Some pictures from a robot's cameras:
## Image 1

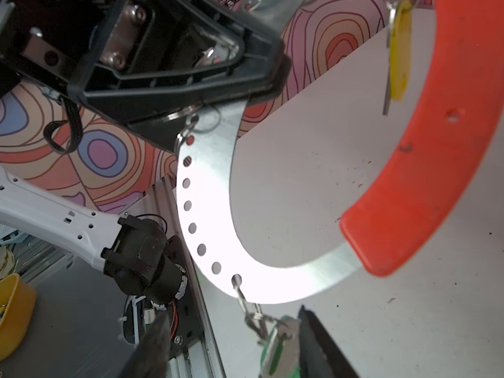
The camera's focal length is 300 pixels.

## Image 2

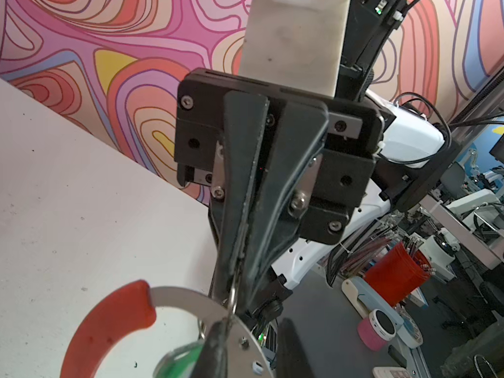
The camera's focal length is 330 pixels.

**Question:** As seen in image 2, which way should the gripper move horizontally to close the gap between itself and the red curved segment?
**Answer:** left

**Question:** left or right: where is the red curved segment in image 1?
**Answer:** right

